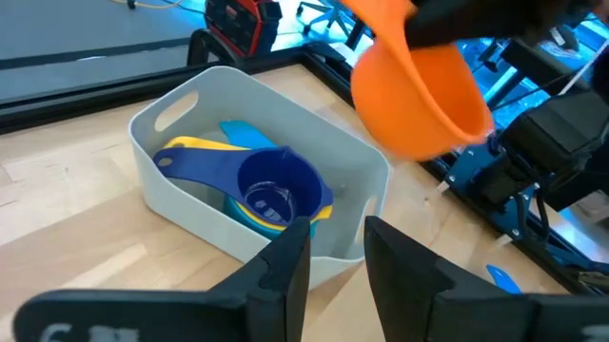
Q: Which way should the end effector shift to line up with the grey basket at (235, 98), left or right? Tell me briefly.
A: Left.
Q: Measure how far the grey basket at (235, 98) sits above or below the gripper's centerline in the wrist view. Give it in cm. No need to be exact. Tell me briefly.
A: That's 2 cm up, gripper frame.
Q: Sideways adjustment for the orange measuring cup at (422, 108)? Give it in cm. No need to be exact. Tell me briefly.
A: 4 cm right, approximately.
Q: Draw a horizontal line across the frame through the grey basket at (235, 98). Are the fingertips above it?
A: No.
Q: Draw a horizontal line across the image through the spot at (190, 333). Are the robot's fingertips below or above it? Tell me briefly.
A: The robot's fingertips appear above the spot at (190, 333) in the image.
